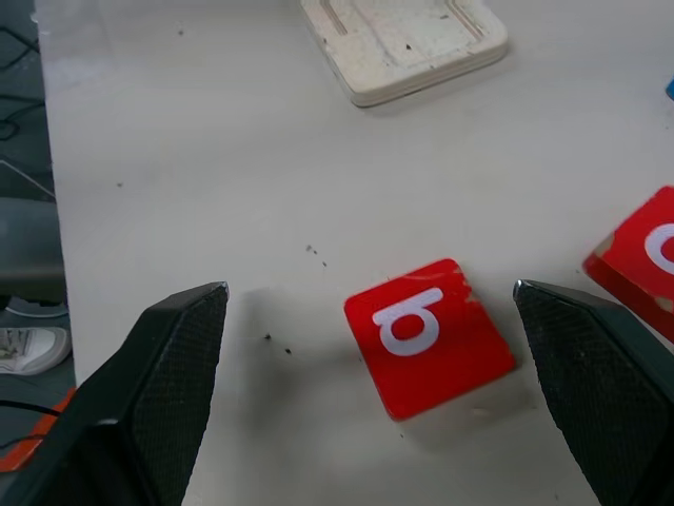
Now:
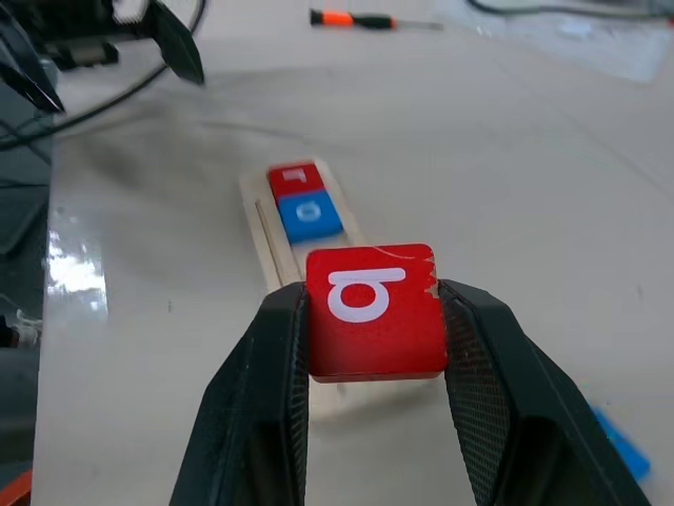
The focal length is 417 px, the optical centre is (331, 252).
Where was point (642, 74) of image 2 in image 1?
out of view
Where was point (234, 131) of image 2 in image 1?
out of view
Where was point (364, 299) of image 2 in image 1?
moved
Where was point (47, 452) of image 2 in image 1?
[70, 181]
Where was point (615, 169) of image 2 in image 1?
out of view
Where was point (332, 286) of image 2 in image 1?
moved
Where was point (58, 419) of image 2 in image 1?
[75, 153]
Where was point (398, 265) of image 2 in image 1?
moved
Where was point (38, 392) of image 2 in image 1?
[50, 135]
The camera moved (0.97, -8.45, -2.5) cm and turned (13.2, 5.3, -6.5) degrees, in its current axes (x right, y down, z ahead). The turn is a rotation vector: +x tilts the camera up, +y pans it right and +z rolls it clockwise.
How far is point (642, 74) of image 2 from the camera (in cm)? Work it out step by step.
Match in image 1: out of view, so can't triangulate
Estimated depth ~ 40.6 cm
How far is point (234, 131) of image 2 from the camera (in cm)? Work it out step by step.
Match in image 1: out of view, so can't triangulate
Estimated depth ~ 31.3 cm
